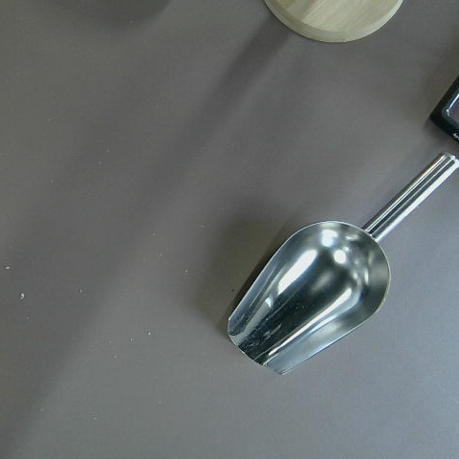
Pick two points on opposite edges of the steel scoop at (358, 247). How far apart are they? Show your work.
True span ≈ 23.8 cm
Edges: (249, 357), (451, 155)
Span in the image = √((451 - 249)² + (357 - 155)²) = 286 px
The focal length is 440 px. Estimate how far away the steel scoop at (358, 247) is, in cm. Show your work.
Depth = focal length · true span / span in the image = 440 · 23.8 / 286 = 36.6 cm
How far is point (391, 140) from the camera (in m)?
0.412
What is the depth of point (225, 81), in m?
0.397
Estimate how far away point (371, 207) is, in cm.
41.0
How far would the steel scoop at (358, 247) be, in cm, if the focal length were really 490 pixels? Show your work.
Depth = focal length · true span / span in the image = 490 · 23.8 / 286 = 40.8 cm
